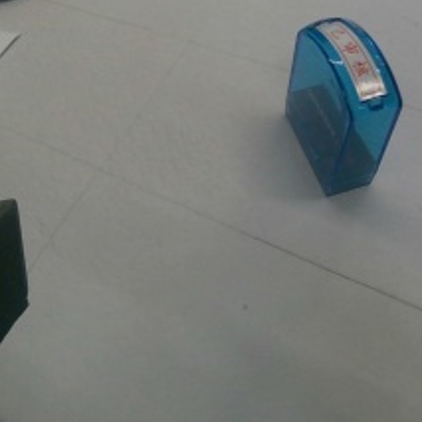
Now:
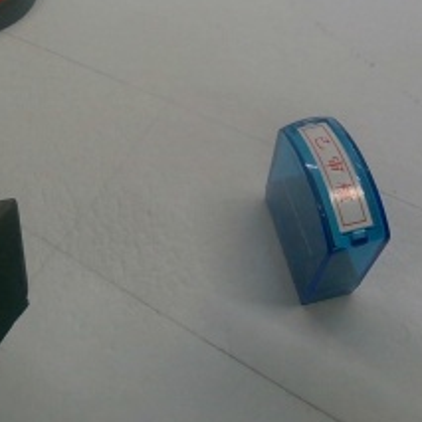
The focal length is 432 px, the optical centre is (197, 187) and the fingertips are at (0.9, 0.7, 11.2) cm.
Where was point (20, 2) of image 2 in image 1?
out of view
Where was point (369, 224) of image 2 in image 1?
[384, 93]
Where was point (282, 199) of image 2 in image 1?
[303, 104]
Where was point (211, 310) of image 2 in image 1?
[244, 207]
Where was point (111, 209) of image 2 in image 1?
[146, 133]
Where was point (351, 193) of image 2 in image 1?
[367, 69]
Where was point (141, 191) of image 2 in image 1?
[172, 117]
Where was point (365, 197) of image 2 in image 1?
[379, 72]
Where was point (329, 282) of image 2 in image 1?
[349, 171]
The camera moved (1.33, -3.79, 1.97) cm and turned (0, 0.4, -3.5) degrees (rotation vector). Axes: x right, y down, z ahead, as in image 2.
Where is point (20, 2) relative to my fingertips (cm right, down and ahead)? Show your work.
In image 1: out of view, so can't triangulate
Depth by eye ≈ 25.9 cm
Right of the camera = (x − centre x) × depth ÷ focal length = (20 − 197) × 25.9 ÷ 432 = -10.6 cm
Down from the camera = (y − centre y) × depth ÷ focal length = (2 − 187) × 25.9 ÷ 432 = -11.1 cm
From the fingertips = (right, down, depth) − fingertips = (-10.6, -11.1, 25.9) − (0.9, 0.7, 11.2) = (-11.5, -11.8, 14.7) cm
Between the fingers? no
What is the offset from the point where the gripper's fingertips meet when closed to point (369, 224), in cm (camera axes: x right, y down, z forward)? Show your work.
In image 1: (384, 93)
Lens distortion: small
Without the rotation = (384, 93) rotated by (0, -0.4, 3.5) degrees = (386, 105)
Disparity in y = 105 − 224 = -119 px
Pixels from centre = 105 − 187 = -82 px
Depth = (focal length × move down − pixels from centre × move ahead) ÷ disparity = (432 × (-3.79) − (-82) × 1.97) ÷ (-119) = (-1637.28 − (-161.54)) ÷ (-119) = -1475.74 ÷ (-119) = 12.4 cm
Right of the camera = (x − centre x) × depth ÷ focal length = (369 − 197) × 12.4 ÷ 432 = 4.9 cm
Down from the camera = (y − centre y) × depth ÷ focal length = (224 − 187) × 12.4 ÷ 432 = 1.1 cm
From the fingertips = (right, down, depth) − fingertips = (4.9, 1.1, 12.4) − (0.9, 0.7, 11.2) = (4.0, 0.4, 1.2) cm
Between the fingers? maybe
